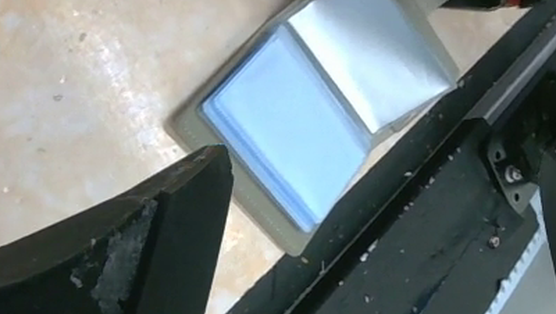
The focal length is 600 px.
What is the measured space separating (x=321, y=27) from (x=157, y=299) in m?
0.25

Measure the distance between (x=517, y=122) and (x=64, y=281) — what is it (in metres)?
0.43

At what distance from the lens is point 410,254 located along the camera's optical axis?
15.59 inches

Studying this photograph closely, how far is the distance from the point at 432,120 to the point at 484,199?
77 millimetres

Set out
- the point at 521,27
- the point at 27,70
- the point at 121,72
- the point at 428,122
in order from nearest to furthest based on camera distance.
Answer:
the point at 27,70, the point at 121,72, the point at 428,122, the point at 521,27

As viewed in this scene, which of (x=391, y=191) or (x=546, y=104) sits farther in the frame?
(x=546, y=104)

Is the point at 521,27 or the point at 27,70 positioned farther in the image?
the point at 521,27

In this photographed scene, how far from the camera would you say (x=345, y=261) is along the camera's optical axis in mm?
372

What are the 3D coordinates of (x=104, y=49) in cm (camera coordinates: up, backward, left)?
(4.9, -28.2, 7.6)

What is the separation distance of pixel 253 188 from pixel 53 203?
94 mm

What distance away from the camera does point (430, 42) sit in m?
0.39

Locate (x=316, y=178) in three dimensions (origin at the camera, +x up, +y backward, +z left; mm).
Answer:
(-11, -336, -22)

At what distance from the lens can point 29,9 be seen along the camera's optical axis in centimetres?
26.4

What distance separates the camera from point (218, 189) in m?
0.14

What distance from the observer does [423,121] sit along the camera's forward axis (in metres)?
0.41

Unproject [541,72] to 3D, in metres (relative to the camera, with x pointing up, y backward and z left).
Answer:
(0.069, -0.470, -0.219)

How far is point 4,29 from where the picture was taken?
0.852 ft

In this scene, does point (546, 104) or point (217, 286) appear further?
point (546, 104)

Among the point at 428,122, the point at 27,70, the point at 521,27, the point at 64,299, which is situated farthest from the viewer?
the point at 521,27

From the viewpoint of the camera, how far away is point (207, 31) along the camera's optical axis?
30.9cm

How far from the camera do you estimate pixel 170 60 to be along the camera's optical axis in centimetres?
30.0

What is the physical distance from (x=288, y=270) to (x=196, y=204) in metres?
0.23

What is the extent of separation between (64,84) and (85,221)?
7.30 inches
